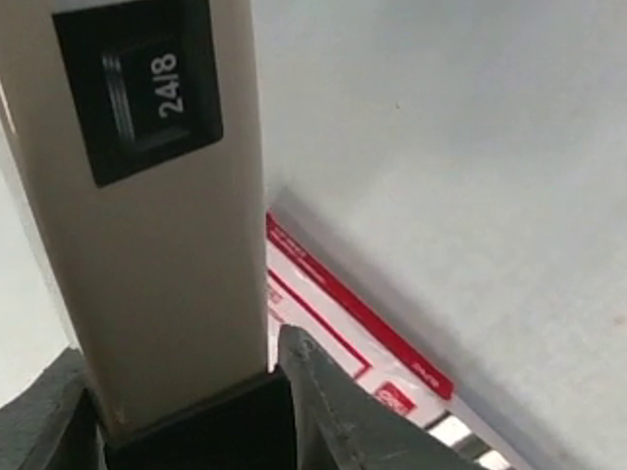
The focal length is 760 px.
Between the spot at pixel (321, 298) and the spot at pixel (263, 360), the nearer to the camera turns out to be the spot at pixel (263, 360).
Between the spot at pixel (59, 441) and the spot at pixel (290, 6), the nearer to the camera turns out to be the spot at pixel (59, 441).
Between the spot at pixel (154, 457) and the spot at pixel (156, 162), the nearer to the camera turns out to be the spot at pixel (156, 162).
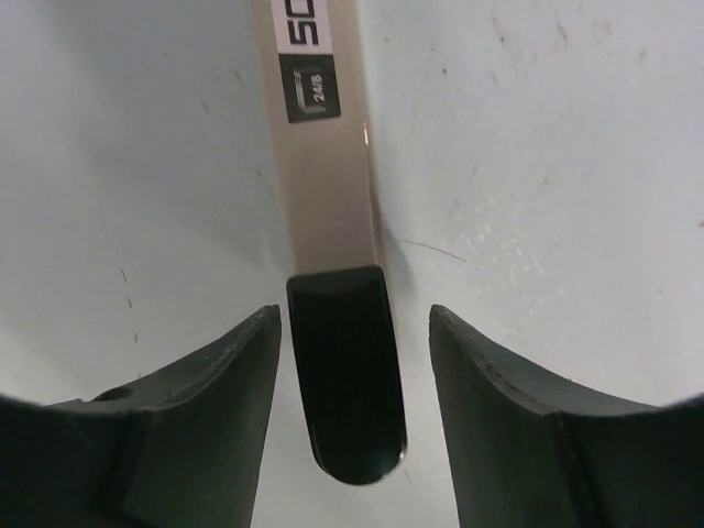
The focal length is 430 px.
Between the spot at pixel (506, 194) and the spot at pixel (485, 497), the nearer to the camera turns out to be the spot at pixel (485, 497).
